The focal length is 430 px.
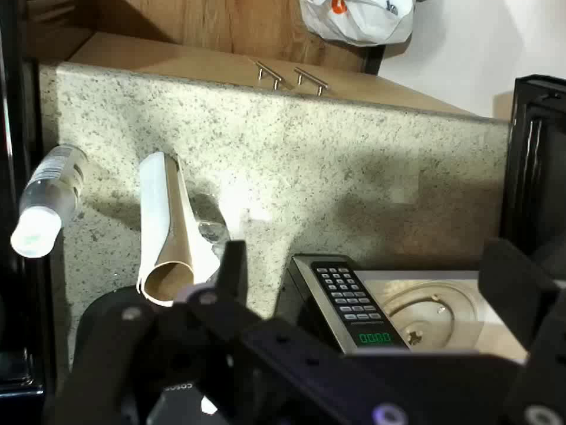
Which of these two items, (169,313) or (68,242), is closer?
(169,313)

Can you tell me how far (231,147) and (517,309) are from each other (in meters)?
0.512

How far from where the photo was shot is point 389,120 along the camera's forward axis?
2.213 feet

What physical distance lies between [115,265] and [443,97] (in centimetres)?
92.5

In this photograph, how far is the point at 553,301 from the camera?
12.3 centimetres

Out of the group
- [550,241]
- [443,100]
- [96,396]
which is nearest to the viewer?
[96,396]

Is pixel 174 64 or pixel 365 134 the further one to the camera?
pixel 174 64

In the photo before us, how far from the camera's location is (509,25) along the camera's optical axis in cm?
94.6

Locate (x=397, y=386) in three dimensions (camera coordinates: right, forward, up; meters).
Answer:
(0.023, 0.087, -0.035)

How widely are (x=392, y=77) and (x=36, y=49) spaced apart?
3.594ft

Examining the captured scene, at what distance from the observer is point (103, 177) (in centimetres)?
57.6

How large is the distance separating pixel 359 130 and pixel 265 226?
210 millimetres

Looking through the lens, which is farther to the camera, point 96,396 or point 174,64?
point 174,64

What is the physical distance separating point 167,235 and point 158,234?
0.039 feet

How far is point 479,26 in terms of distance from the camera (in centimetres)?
103.4

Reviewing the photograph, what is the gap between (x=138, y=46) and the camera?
3.518 ft

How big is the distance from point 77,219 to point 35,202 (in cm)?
19.1

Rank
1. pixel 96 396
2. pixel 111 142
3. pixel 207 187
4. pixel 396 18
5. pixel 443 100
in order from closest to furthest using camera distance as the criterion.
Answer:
pixel 96 396 → pixel 111 142 → pixel 207 187 → pixel 396 18 → pixel 443 100

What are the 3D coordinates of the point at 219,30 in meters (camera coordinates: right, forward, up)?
(-0.200, 1.350, 0.566)

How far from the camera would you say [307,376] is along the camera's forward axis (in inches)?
3.19

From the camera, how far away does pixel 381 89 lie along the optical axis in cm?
118.1

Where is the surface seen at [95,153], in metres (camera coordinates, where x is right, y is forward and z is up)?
(-0.242, 0.559, 0.076)

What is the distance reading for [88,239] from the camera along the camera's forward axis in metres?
0.610
